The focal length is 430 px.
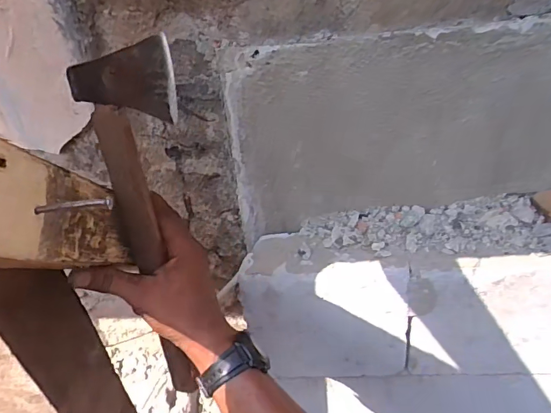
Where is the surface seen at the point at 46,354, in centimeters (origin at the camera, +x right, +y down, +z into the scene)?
(-18.3, 11.8, 34.3)

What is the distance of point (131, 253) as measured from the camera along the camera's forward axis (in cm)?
39.8

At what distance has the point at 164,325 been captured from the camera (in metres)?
0.370

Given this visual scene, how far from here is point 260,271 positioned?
0.524 m

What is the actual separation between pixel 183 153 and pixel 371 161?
0.239 meters

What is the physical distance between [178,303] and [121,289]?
0.162 feet

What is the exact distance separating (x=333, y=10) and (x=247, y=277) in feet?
1.028

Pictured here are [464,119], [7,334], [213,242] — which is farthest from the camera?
[213,242]

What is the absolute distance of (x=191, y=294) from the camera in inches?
14.96

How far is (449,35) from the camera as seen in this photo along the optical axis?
0.442m

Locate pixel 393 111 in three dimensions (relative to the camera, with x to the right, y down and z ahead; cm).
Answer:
(13.7, -11.0, 49.7)

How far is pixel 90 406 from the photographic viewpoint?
39.8 cm

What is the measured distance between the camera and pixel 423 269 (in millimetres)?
494

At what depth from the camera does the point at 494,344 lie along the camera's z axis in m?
0.535

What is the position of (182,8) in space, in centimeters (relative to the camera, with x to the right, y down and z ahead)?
(-10.0, -21.2, 46.0)

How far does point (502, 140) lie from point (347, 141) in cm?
17.9

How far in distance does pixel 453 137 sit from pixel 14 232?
457 millimetres

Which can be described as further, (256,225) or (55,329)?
(256,225)

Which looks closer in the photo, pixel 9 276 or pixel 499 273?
pixel 9 276

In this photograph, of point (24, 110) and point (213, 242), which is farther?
point (213, 242)

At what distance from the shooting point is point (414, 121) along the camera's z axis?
0.500 m

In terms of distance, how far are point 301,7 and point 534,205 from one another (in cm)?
35.7

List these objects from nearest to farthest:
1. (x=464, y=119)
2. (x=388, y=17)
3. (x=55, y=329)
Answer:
1. (x=55, y=329)
2. (x=388, y=17)
3. (x=464, y=119)
